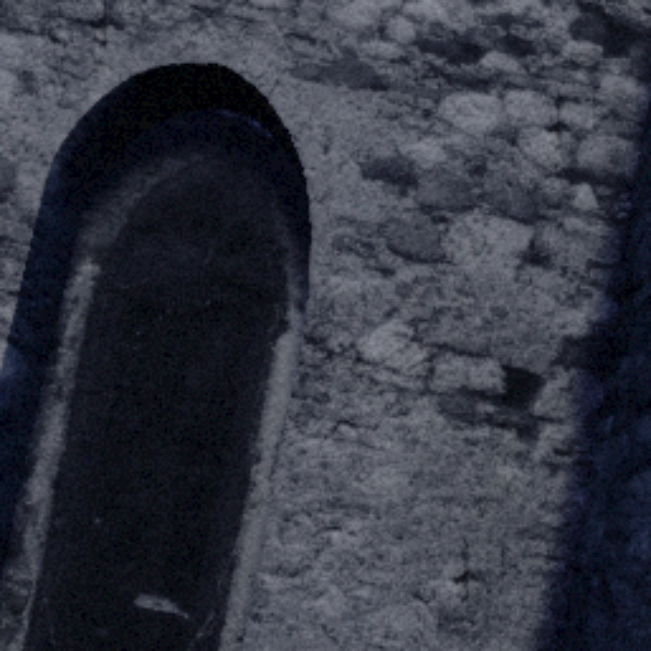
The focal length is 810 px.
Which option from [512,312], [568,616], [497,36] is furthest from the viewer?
[497,36]

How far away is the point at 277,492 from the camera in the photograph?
3.02m

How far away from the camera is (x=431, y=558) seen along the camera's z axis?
2.93 m

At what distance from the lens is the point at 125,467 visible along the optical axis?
11.4 ft

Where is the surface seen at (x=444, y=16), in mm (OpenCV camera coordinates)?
(488, -1162, 3404)

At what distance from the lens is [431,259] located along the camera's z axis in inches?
126

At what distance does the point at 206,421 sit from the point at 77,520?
67 centimetres

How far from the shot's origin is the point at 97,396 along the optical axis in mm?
3542

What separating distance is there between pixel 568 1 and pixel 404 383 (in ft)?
5.41

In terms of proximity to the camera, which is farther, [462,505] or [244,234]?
[244,234]

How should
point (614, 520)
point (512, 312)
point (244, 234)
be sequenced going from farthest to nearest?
point (244, 234) > point (512, 312) > point (614, 520)

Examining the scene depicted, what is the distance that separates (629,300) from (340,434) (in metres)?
1.18

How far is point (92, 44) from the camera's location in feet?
11.3

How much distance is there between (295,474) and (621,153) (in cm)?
179

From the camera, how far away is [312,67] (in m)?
3.39

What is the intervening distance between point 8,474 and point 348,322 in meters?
1.51

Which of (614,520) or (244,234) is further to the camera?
(244,234)

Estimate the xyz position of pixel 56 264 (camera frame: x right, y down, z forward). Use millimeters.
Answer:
(-1069, -204, 3545)

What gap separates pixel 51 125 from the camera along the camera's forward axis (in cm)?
339

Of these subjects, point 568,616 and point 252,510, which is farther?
point 252,510

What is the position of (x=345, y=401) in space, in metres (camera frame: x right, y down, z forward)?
(0.09, 0.31, 3.09)

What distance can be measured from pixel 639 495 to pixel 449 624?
3.13 feet

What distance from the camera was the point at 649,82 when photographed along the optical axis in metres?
3.30
